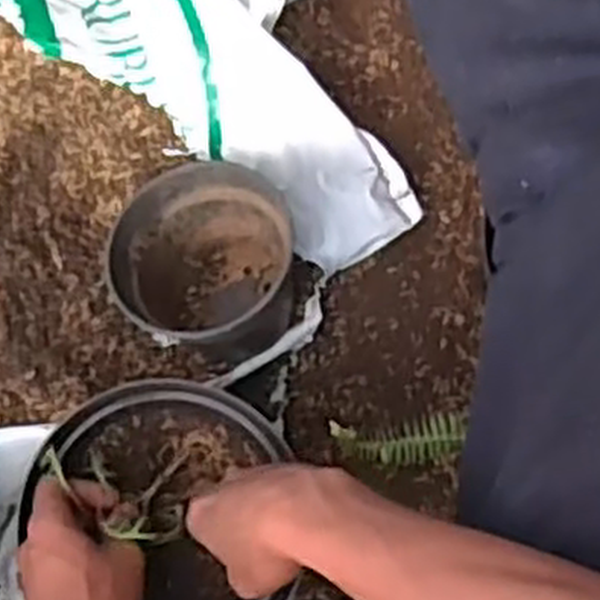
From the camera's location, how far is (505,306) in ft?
1.857

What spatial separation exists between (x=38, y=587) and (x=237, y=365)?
0.228m

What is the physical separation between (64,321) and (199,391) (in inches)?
4.83

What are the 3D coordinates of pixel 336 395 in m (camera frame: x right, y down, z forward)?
(0.027, 0.071, 0.790)

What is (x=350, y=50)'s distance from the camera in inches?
32.46

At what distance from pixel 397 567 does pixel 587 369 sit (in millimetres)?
126

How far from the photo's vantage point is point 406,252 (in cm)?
80.7

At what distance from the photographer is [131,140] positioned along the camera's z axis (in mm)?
761

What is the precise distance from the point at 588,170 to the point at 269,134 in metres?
0.262

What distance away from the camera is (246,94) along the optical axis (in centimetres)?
72.5

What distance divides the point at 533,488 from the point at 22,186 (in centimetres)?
43.5

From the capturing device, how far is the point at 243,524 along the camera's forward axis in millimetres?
552

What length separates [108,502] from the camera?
65.6cm

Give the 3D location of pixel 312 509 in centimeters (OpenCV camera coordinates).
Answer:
(0.6, 10.2, 52.0)

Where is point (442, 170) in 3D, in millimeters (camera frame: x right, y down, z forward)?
(110, -99, 820)

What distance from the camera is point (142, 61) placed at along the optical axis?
71.5 cm

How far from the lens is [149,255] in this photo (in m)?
0.733
